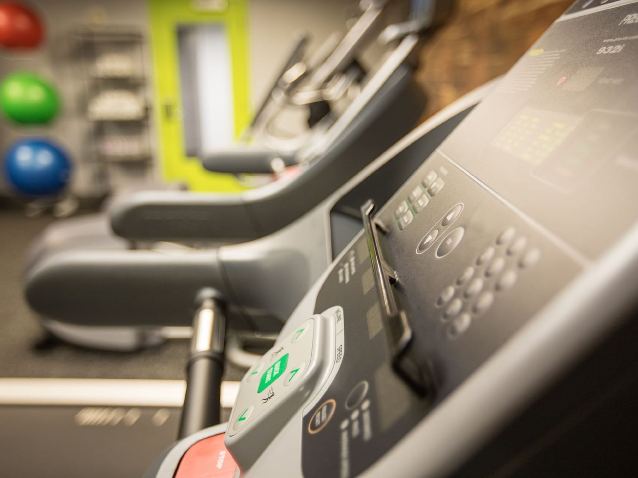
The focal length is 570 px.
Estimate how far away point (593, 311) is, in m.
0.56
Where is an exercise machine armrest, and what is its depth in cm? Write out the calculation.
Pixel: (182, 217)
Edge pixels: (109, 213), (253, 222)
Span in the image = sqrt((253 - 109)^2 + (222 - 213)^2) = 144 px
True span ≈ 39.7 cm
Distance = focal length * true span / span in the image = 570 * 39.7 / 144 = 157.1 cm
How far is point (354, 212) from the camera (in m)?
1.22
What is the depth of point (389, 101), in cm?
134.8
